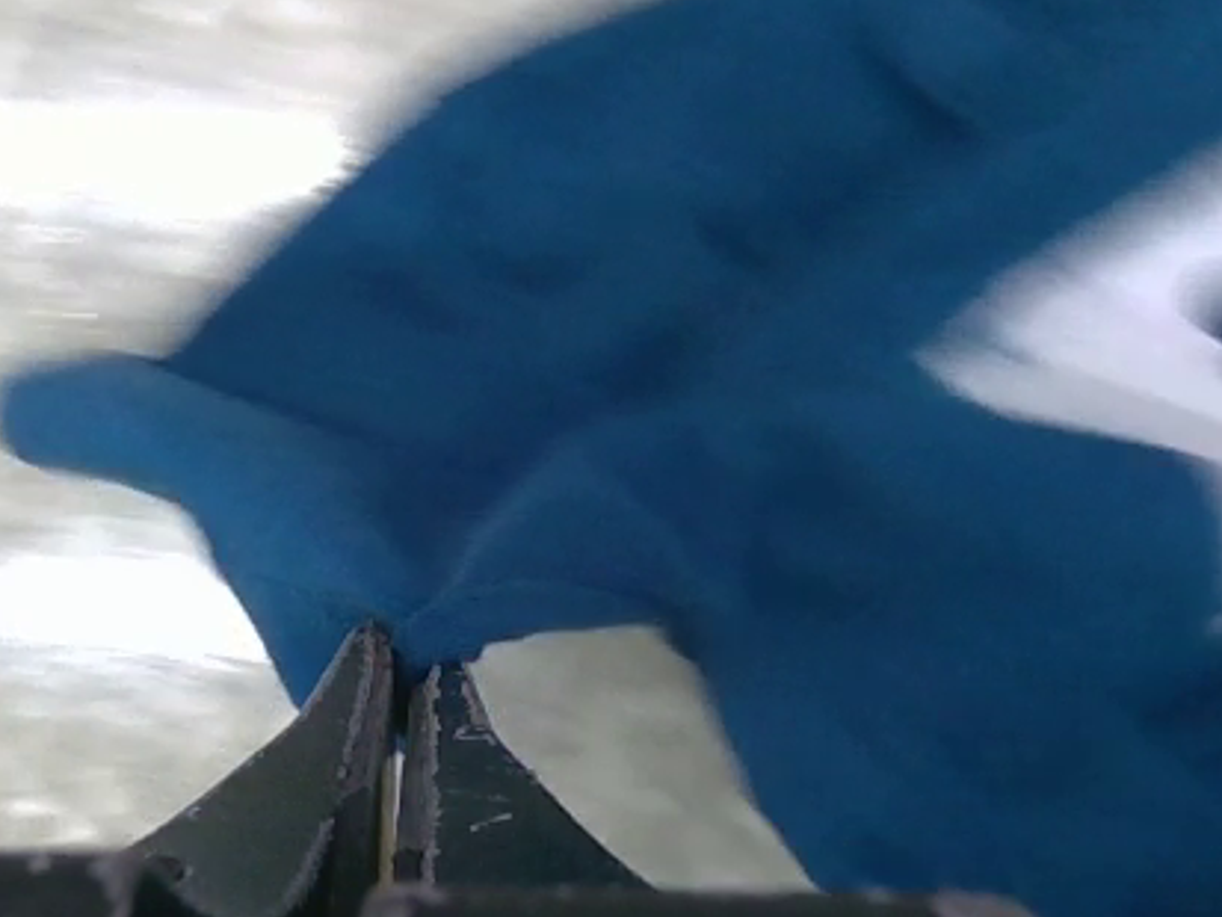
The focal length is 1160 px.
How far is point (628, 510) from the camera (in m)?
0.266
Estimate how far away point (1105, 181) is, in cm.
28.5
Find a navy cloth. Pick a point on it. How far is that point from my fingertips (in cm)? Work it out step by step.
Where the fingertips would meet: at (414, 660), depth: about 14.9 cm
Navy cloth: at (578, 368), depth: about 28.2 cm
Forward = object depth - fingertip depth = 28.2 - 14.9 = 13.3 cm
Right of the fingertips: about 3.5 cm
Down from the fingertips: about -5.5 cm
Total distance = sqrt(forward^2 + right^2 + down^2) = sqrt(13.3^2 + 3.5^2 + (-5.5)^2) = 14.8 cm
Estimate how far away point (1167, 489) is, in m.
0.289
